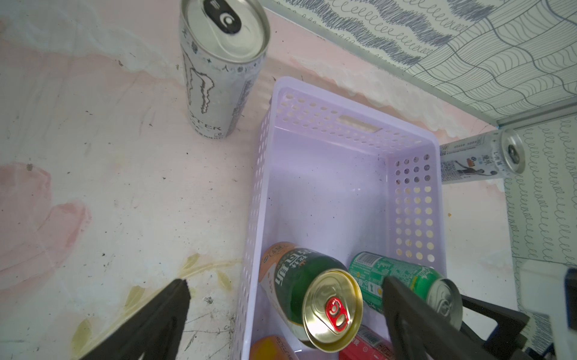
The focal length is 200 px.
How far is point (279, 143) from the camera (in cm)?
28.5
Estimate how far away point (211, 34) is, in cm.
12.1
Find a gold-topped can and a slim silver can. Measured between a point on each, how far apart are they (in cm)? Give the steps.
Gold-topped can: at (307, 283), depth ≈ 15.4 cm
Slim silver can: at (483, 156), depth ≈ 24.8 cm
Gap in the image plane ≈ 24.8 cm
Depth gap = 24.8 − 15.4 = 9.4 cm
Distance = √(gap in the image plane² + depth gap²) = √(24.8² + 9.4²) = 26.5 cm
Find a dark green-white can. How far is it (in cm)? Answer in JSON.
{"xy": [371, 266], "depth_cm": 26.2}
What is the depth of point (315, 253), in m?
0.182
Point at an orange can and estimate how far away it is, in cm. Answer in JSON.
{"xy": [271, 348], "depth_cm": 21.2}
